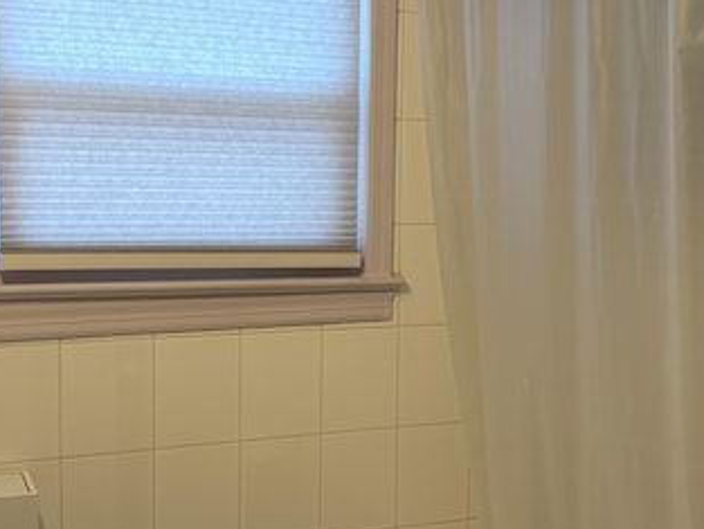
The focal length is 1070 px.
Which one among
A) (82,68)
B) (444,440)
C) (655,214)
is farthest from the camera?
(444,440)

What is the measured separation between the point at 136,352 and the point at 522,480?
0.89m

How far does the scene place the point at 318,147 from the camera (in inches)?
97.6

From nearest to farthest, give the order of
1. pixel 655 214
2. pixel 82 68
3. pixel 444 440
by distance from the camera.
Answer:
pixel 655 214 < pixel 82 68 < pixel 444 440

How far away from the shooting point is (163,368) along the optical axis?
2.37 metres

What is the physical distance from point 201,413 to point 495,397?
2.17 ft

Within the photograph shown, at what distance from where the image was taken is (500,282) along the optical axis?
2287 millimetres

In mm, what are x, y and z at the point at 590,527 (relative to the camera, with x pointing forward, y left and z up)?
(2068, -463, -512)

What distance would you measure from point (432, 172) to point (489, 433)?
2.01 feet

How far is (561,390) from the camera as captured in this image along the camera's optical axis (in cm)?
213

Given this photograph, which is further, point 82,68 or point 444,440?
point 444,440

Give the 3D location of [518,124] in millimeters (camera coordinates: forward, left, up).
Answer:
(2206, -342, 286)

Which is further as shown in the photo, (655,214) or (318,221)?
(318,221)

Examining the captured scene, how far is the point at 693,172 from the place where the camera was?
1.75 meters

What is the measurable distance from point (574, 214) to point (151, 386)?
99cm

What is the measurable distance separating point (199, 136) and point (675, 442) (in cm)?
120

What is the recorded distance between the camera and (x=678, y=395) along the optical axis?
5.90ft

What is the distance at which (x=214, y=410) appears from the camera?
242 centimetres

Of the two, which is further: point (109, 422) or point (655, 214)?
point (109, 422)

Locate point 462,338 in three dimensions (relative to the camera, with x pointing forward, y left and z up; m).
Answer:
(2.45, -0.25, -0.17)

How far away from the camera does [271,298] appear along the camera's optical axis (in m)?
2.45

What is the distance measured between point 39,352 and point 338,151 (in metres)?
0.81

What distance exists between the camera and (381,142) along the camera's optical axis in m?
2.52
